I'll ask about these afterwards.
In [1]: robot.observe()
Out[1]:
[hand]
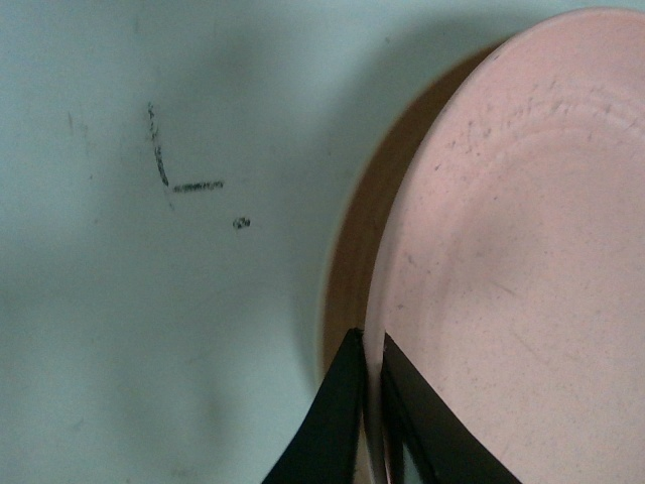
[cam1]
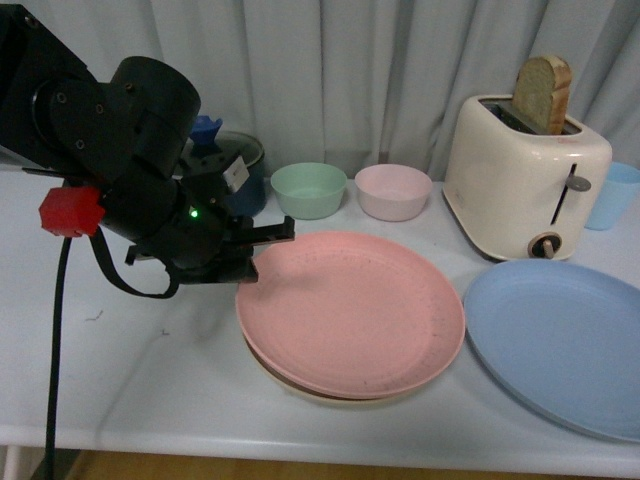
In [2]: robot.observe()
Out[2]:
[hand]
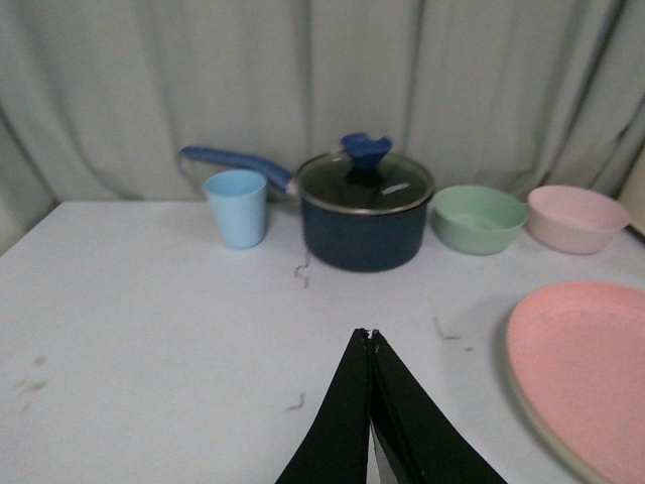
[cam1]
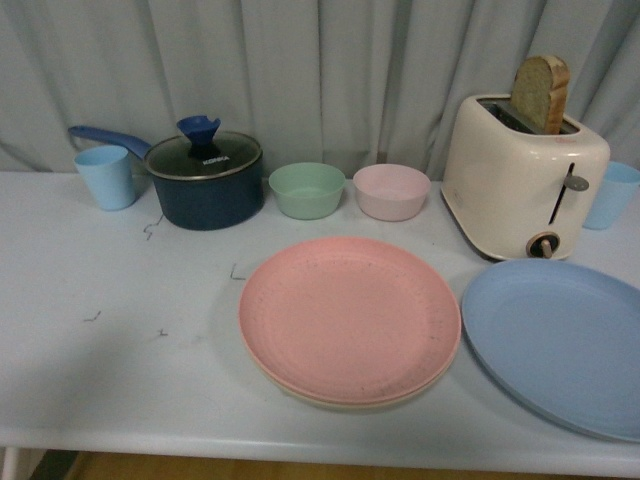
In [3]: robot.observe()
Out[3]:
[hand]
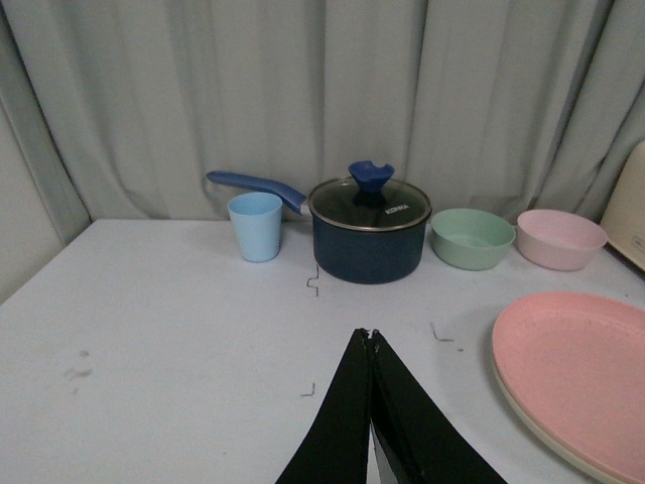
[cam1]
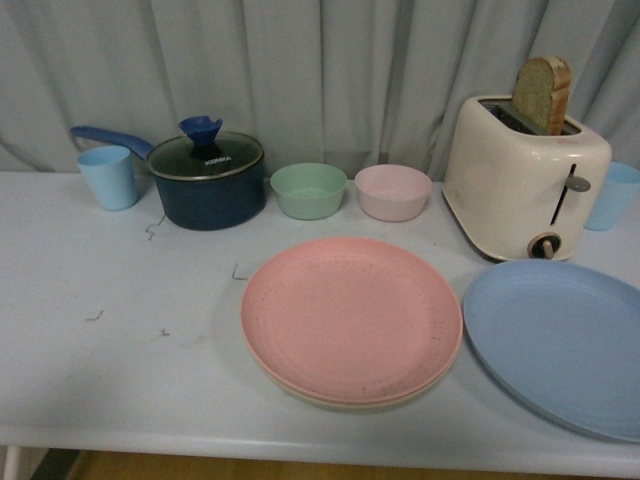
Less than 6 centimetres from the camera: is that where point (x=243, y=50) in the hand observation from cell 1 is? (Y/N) N
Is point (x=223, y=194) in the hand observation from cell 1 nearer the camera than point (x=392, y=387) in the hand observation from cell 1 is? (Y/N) N
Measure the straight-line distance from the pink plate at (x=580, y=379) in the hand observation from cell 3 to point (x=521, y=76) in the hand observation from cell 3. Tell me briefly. Around 38.8 centimetres, point to point.
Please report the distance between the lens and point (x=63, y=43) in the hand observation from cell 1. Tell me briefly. Roughly 12.1 centimetres.
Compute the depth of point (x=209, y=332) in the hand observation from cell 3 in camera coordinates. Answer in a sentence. The camera is 47.2 centimetres from point (x=209, y=332) in the hand observation from cell 3.
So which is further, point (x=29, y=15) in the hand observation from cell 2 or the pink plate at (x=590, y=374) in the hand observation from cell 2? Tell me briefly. point (x=29, y=15) in the hand observation from cell 2
